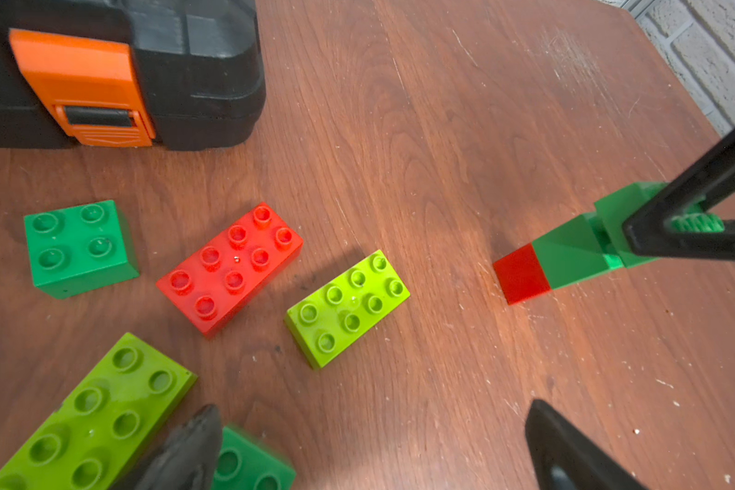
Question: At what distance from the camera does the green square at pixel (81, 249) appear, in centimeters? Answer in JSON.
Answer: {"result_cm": 13.7}

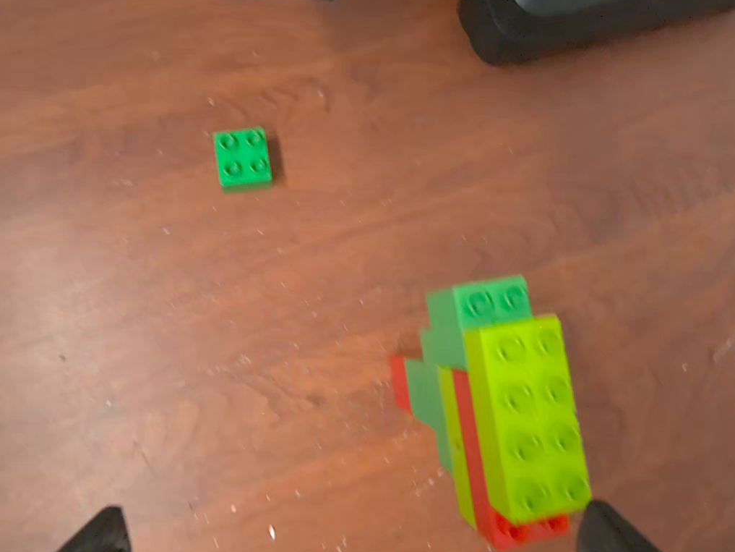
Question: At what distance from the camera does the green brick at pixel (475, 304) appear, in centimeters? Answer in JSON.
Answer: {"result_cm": 19.6}

